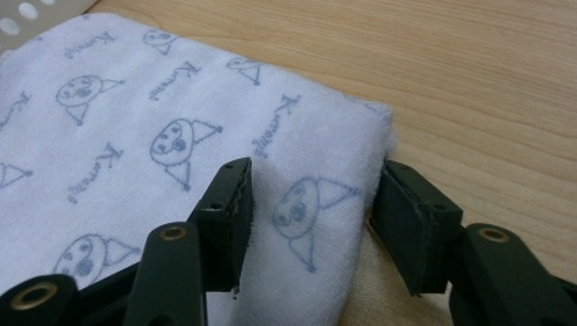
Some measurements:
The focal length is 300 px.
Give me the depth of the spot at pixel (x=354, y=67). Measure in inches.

5.7 in

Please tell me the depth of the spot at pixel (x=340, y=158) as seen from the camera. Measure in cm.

8.1 cm

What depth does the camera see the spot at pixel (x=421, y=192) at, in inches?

2.8 in

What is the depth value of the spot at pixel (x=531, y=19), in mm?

138 mm

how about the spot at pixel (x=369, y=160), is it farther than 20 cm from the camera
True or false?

false

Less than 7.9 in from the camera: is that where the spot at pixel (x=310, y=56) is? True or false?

true

